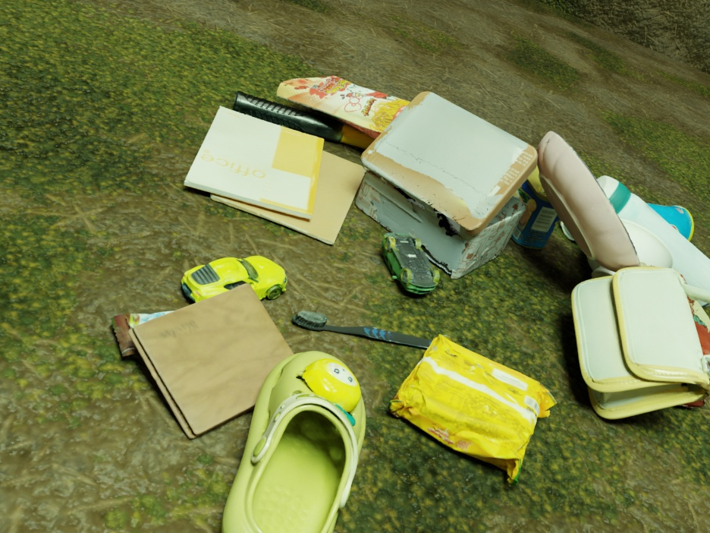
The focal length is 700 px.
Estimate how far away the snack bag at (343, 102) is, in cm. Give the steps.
Edges: (280, 82), (392, 120)
Real size across the view ≈ 16.6 cm
Apparent size = sqrt((392 - 280)^2 + (120 - 82)^2) = 118 px
Distance = focal length * real size / apparent size = 700 * 16.6 / 118 = 98.5 cm
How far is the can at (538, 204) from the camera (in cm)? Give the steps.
Edges: (538, 169), (525, 247)
Real size across the view ≈ 10.9 cm
Apparent size = sqrt((538 - 525)^2 + (247 - 169)^2) = 79 px
Distance = focal length * real size / apparent size = 700 * 10.9 / 79 = 96.6 cm
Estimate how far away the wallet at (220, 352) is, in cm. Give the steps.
Edges: (158, 386), (273, 321)
Real size across the view ≈ 10.7 cm
Apparent size = sqrt((273 - 158)^2 + (386 - 321)^2) = 132 px
Distance = focal length * real size / apparent size = 700 * 10.7 / 132 = 56.7 cm
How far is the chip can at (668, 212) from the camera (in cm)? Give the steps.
Edges: (559, 223), (693, 222)
Real size across the view ≈ 20.4 cm
Apparent size = sqrt((693 - 559)^2 + (223 - 222)^2) = 134 px
Distance = focal length * real size / apparent size = 700 * 20.4 / 134 = 106.6 cm
